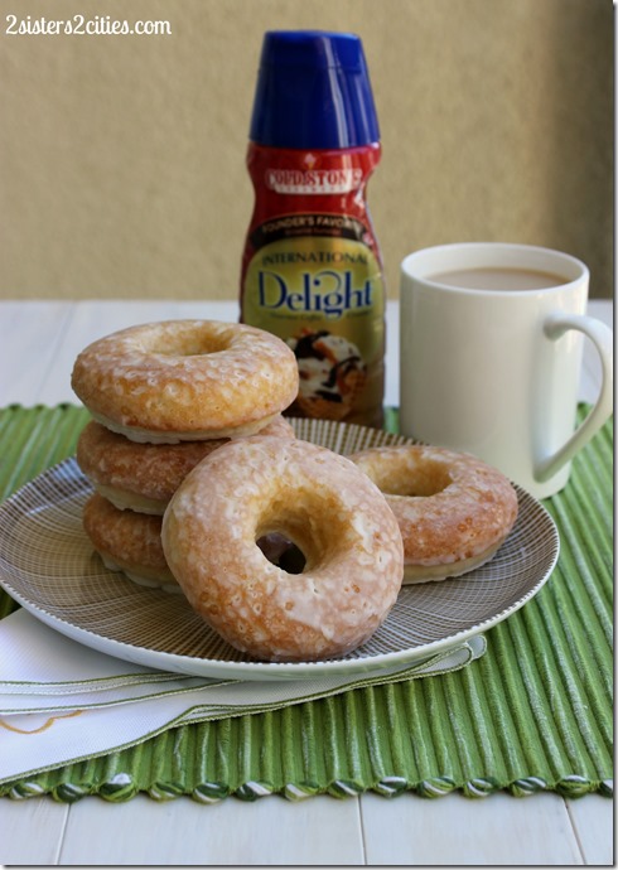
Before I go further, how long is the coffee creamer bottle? approx. 17.7cm
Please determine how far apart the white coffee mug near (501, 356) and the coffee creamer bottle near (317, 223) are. approx. 10.5cm
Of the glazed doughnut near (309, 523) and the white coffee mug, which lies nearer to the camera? the glazed doughnut
